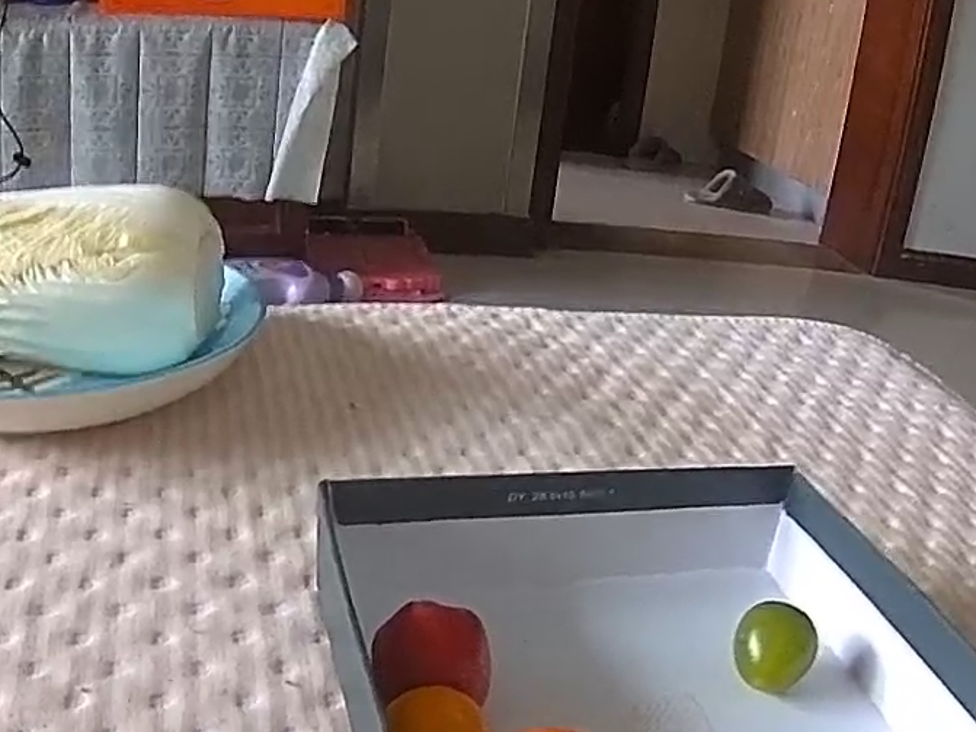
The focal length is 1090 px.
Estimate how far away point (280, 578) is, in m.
0.361
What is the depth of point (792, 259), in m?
2.587
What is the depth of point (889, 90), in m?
2.364
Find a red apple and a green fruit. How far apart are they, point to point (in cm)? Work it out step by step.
Red apple: at (431, 642), depth ~ 28.6 cm
Green fruit: at (778, 642), depth ~ 31.4 cm
Offset across the image ~ 10.5 cm
Depth offset = 31.4 - 28.6 = 2.8 cm
Straight-line distance = sqrt(offset across the image**2 + depth offset**2) = sqrt(10.5**2 + 2.8**2) = 10.9 cm
